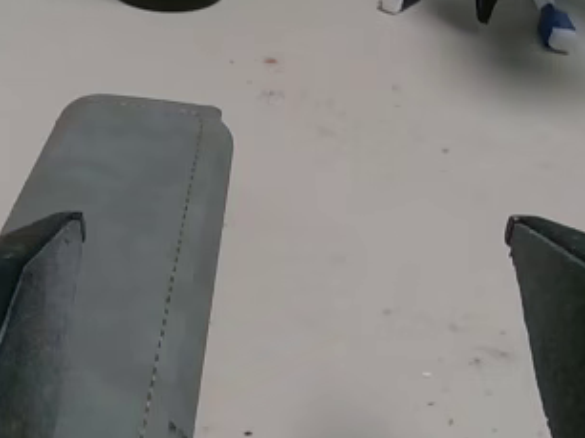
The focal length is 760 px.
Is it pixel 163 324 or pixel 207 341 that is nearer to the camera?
pixel 163 324

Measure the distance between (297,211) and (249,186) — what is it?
0.02m

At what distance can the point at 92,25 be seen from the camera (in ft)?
1.11

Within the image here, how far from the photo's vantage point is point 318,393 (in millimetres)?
193

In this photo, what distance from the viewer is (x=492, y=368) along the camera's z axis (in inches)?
8.13

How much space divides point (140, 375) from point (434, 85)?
0.22 metres

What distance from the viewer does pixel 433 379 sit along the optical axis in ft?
0.66

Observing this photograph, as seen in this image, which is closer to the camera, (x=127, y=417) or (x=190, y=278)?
(x=127, y=417)

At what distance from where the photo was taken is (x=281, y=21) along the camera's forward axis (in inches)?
14.40

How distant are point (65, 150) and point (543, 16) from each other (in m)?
0.27

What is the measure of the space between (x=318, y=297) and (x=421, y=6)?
0.23 m

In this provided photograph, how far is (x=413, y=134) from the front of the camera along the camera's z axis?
296 millimetres

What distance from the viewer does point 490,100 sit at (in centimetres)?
32.5

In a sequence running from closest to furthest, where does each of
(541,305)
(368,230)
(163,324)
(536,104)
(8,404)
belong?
(8,404), (541,305), (163,324), (368,230), (536,104)

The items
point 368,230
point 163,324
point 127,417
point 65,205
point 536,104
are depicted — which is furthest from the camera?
point 536,104

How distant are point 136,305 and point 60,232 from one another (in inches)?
2.65

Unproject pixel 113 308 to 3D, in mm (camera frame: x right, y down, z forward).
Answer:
(-41, 21, 171)

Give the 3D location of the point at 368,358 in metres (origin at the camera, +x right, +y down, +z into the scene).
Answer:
(0.020, 0.037, 0.204)

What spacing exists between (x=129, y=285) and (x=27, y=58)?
6.80 inches

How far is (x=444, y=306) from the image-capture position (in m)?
0.22

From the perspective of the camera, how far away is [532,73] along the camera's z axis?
1.145 ft

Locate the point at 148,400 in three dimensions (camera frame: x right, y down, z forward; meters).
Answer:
(-0.030, 0.037, 0.154)
